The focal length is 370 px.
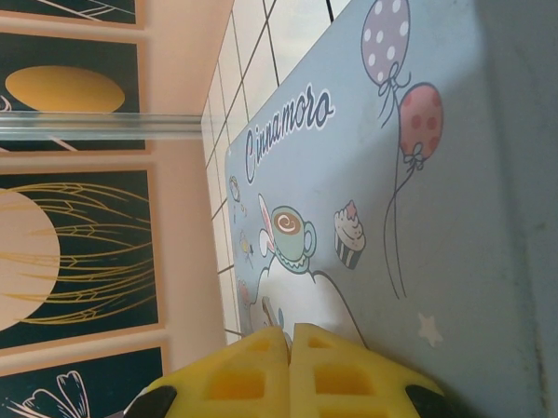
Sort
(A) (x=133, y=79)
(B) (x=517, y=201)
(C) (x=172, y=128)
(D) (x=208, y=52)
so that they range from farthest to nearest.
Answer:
(C) (x=172, y=128)
(A) (x=133, y=79)
(D) (x=208, y=52)
(B) (x=517, y=201)

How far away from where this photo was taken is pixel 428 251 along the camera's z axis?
7.4cm

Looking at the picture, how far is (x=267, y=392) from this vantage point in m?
0.062

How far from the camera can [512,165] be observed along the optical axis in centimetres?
6.0

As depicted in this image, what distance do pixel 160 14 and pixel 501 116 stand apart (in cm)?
53.9

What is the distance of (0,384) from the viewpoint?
0.596m

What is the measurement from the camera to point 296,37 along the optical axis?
0.935 ft

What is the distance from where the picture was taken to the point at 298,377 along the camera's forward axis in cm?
6.6

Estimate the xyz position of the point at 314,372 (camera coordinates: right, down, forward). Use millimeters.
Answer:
(7, 31, 68)

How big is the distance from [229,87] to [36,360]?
1.832 feet

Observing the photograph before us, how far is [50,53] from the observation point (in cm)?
54.0

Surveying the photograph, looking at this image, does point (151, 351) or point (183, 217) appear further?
point (183, 217)

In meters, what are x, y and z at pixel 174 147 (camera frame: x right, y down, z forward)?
(-0.222, -0.131, 0.785)

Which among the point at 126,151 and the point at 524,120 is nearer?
the point at 524,120

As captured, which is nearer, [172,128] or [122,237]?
[122,237]

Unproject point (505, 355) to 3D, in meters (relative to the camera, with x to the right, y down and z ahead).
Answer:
(0.038, 0.025, 0.061)

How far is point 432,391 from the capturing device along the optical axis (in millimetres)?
61

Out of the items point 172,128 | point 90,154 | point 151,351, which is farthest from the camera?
point 172,128

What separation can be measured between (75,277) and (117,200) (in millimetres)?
162

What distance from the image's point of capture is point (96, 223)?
70.2cm

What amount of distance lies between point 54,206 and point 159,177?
0.199 metres

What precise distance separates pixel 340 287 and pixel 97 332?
680 mm

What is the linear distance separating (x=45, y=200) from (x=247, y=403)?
759 millimetres
